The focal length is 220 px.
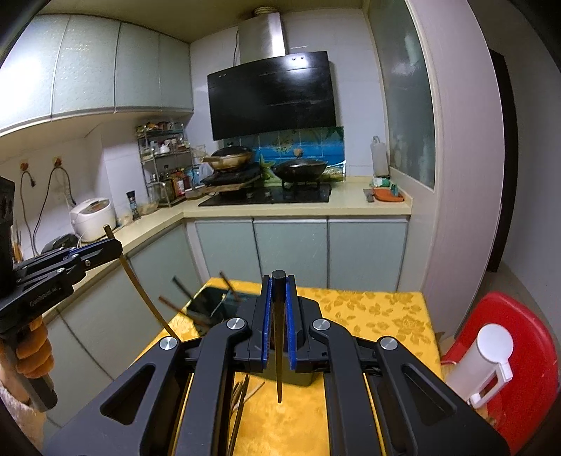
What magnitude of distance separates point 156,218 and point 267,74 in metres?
1.12

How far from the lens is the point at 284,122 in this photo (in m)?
1.24

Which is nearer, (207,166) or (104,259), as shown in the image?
(104,259)

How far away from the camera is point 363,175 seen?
1365 millimetres

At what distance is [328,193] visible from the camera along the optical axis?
1.13m

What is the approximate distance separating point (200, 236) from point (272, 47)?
134.1 centimetres

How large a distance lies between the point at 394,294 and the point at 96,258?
0.62 meters

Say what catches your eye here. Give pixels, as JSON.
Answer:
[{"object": "utensil holder", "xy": [210, 305]}, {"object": "dark chopstick", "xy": [279, 343]}]

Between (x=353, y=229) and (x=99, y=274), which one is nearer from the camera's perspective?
(x=99, y=274)

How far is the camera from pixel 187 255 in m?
1.23

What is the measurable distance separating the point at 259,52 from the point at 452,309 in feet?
6.06

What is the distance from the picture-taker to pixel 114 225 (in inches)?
39.14

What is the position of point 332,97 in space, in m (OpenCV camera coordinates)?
(0.326, -0.802, 1.098)

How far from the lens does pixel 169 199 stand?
1289mm

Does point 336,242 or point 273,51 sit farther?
point 273,51

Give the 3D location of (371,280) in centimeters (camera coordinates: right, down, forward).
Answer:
(48.6, 26.2, 103.2)

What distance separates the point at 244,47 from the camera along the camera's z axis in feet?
3.58

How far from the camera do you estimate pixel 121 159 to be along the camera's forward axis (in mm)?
1061
